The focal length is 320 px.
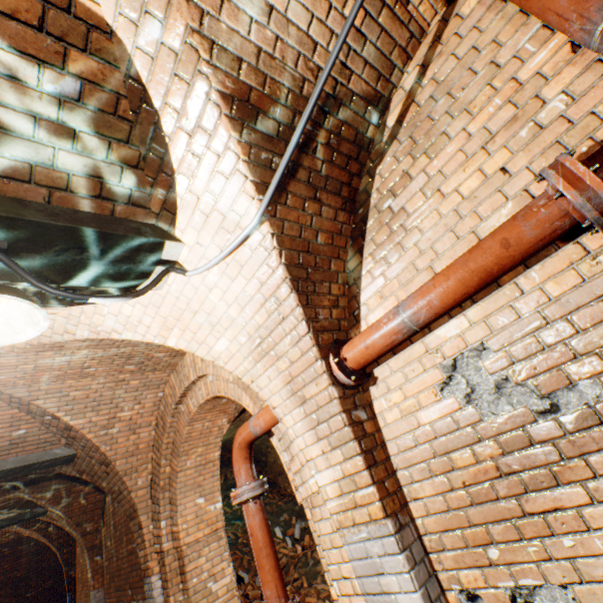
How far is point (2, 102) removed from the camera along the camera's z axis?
1480 millimetres

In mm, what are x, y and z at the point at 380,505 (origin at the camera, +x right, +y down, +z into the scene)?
(491, 1254, 1975)

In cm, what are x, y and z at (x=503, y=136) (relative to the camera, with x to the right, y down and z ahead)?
(111, -91, 171)

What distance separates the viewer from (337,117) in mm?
2108

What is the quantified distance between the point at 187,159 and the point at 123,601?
9126 millimetres

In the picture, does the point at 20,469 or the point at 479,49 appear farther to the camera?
the point at 20,469

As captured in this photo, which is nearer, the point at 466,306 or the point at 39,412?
the point at 466,306

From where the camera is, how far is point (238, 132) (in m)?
1.76

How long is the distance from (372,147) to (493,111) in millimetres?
835

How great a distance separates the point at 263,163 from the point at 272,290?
2.69 feet

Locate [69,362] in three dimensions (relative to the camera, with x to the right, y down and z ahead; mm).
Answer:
(-2772, 731, 3900)

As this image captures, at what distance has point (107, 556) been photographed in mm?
8024

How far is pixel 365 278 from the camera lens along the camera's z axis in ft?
7.84

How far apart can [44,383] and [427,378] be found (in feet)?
14.8

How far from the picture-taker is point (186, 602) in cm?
465

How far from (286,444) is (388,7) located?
10.6 feet

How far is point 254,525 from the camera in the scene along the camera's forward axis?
3.06 meters

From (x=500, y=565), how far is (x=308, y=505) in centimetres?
139

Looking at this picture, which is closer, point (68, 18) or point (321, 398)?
point (68, 18)

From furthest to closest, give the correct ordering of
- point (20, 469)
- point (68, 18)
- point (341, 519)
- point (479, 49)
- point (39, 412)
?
point (20, 469), point (39, 412), point (341, 519), point (479, 49), point (68, 18)

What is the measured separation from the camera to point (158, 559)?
5116 millimetres

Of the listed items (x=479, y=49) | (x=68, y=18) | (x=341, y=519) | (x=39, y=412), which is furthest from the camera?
(x=39, y=412)

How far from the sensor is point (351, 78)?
2022 millimetres
